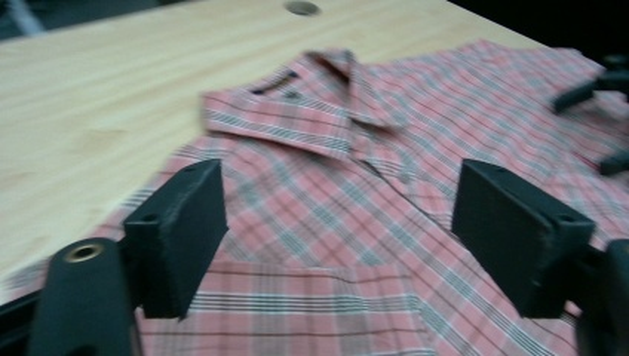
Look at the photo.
Query: Which of the two, the point at x=25, y=18 or the point at x=178, y=150, is further from the camera?
Result: the point at x=25, y=18
Query: Which of the two, the point at x=442, y=153 or the point at x=300, y=134, is further from the camera?
Result: the point at x=442, y=153
Query: Which of the two, the point at x=361, y=196 or the point at x=282, y=22, is further from the camera?
Result: the point at x=282, y=22
Query: From the camera, how far is the point at x=254, y=181 in m?
Result: around 0.227 m
Query: Now find how far the point at x=25, y=18 is from the point at x=282, y=22. (Unit: m)
Result: around 1.697 m
Query: The point at x=300, y=134 and the point at x=361, y=196: distance in m?
Result: around 0.067 m
